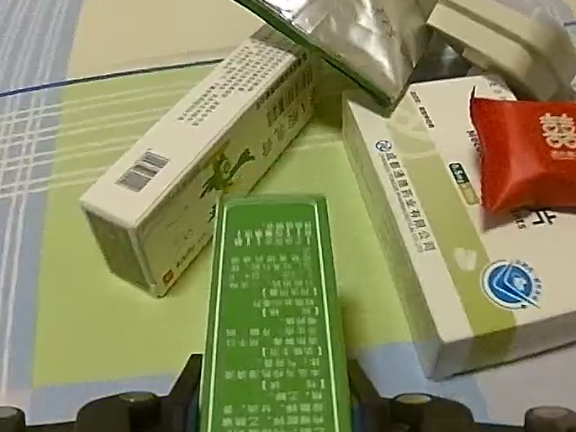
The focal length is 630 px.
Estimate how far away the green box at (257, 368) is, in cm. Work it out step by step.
Physical span ≈ 2.8 cm
Edge pixels: (203, 368), (346, 368)
Apparent span = 346 − 203 = 143 px
Depth = focal length × physical span ÷ apparent span = 630 × 2.8 ÷ 143 = 12.3 cm
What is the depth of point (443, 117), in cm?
24.0
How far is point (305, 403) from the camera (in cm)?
11.6
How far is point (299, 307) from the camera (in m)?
0.137
